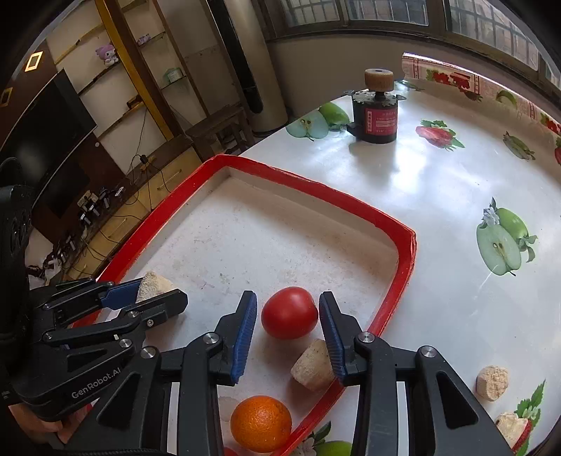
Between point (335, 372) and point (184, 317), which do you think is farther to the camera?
point (184, 317)

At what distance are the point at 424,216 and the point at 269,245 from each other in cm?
13.8

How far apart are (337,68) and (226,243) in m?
1.617

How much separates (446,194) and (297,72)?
6.040 ft

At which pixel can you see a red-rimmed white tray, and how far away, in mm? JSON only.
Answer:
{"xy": [315, 191], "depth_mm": 167}

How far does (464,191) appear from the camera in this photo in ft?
0.539

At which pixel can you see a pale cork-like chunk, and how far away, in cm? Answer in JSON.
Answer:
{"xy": [311, 365], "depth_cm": 10.3}

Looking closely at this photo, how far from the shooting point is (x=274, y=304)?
121 mm

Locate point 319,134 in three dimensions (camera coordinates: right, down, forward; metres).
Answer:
(0.043, -0.140, 0.255)

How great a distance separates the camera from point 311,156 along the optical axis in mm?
236

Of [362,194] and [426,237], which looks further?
[362,194]

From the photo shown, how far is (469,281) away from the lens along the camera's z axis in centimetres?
12.1

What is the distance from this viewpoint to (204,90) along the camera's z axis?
55.94 inches

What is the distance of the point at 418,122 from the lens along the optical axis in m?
0.246

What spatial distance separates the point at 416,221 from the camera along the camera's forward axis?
163mm

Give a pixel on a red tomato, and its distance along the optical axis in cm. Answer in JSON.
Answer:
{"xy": [289, 312], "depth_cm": 11.6}

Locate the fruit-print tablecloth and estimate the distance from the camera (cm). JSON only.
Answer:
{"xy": [455, 196], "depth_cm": 16.5}

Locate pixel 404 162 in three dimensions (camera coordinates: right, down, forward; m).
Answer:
(0.133, -0.088, 0.205)

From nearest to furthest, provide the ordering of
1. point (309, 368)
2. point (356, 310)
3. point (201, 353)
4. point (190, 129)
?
point (201, 353) < point (309, 368) < point (356, 310) < point (190, 129)

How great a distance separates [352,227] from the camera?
0.535 ft

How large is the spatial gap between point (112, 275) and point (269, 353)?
16.8 cm
